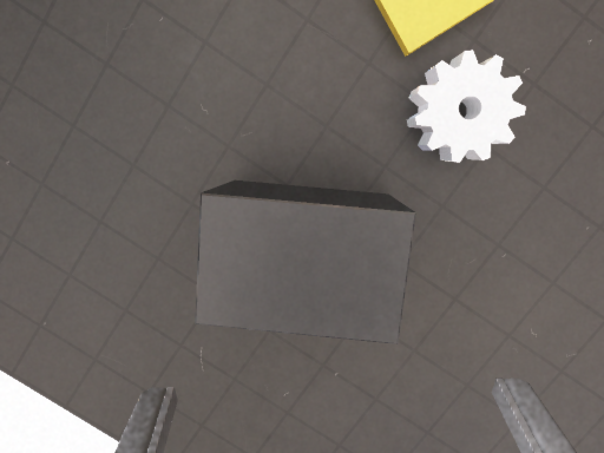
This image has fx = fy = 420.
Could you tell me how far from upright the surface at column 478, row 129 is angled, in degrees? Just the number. 90
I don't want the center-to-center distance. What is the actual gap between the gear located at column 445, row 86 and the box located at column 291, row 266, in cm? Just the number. 3.0
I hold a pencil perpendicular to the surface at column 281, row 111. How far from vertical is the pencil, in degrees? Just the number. 0
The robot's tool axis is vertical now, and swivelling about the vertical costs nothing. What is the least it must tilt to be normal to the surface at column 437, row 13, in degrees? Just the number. 0
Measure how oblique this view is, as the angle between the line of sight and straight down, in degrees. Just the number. 11
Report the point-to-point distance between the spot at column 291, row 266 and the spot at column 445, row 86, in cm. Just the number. 11.8
